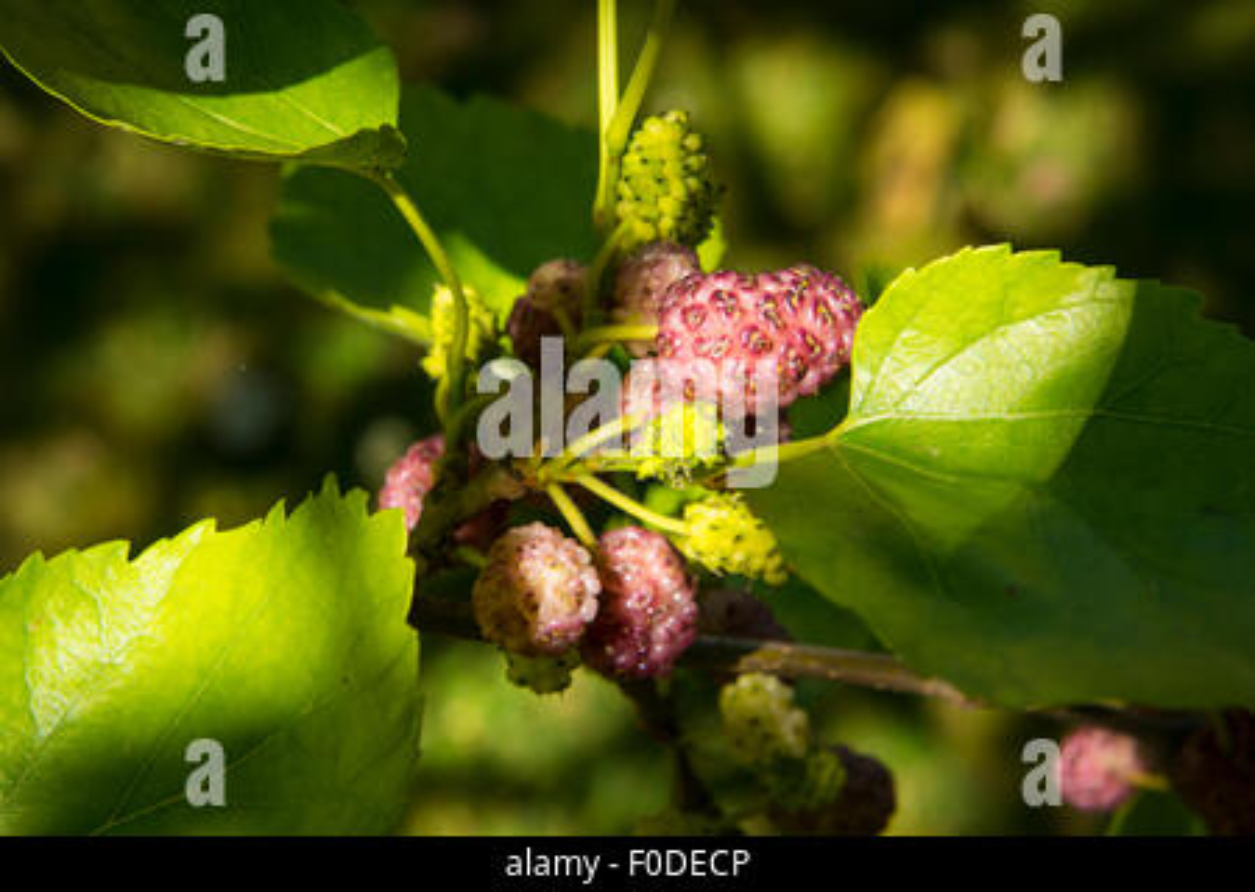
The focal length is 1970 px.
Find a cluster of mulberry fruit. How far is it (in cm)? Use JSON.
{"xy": [659, 447], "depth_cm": 19.4}
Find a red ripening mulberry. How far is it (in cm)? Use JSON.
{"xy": [759, 333], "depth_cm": 19.0}
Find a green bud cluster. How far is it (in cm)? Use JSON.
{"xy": [667, 185], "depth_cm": 20.5}
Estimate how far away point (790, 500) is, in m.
0.191
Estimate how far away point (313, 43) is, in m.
0.207
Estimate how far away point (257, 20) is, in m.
0.204
